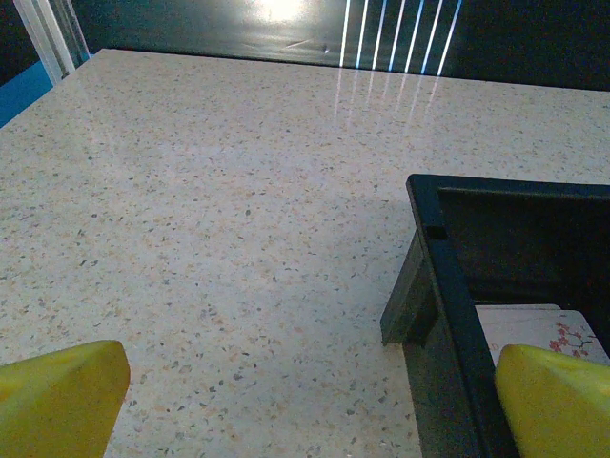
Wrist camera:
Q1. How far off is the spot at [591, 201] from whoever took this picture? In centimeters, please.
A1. 15.2 centimetres

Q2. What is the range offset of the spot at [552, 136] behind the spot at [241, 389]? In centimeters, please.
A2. 16.5 centimetres

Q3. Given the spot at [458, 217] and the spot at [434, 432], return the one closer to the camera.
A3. the spot at [434, 432]

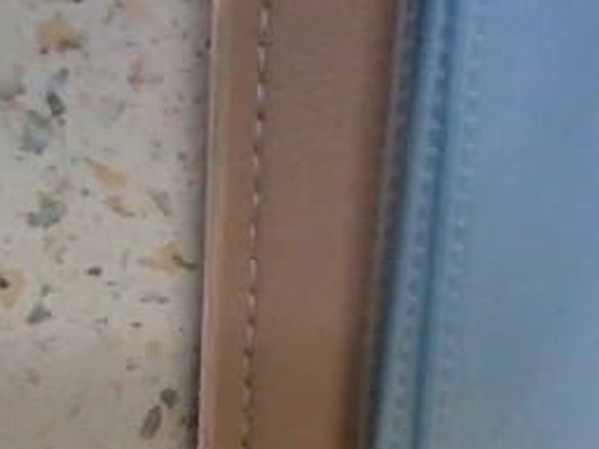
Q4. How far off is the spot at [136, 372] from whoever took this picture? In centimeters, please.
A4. 8.1 centimetres

